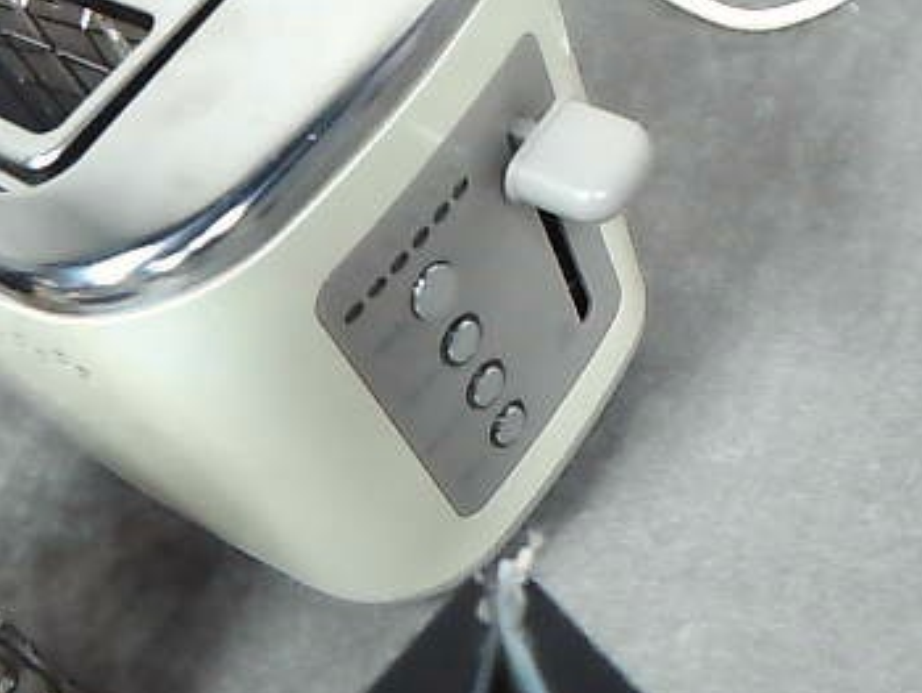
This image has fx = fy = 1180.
If only the right half of the picture were kept, would the toaster be cropped out? -> yes
Measuring x from the photo's centre, increasing to the right, is the toaster's horizontal error positive or negative? -> negative
